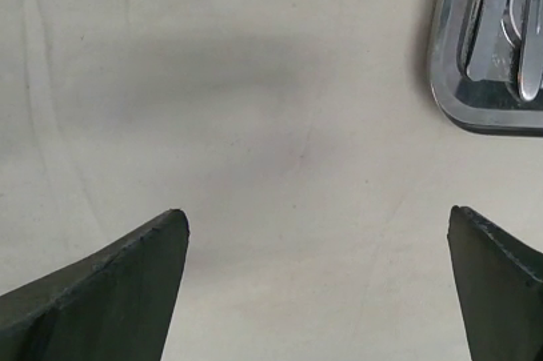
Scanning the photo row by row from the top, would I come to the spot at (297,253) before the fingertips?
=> no
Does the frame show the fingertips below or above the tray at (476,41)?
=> below
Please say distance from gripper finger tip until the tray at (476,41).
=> around 115 millimetres
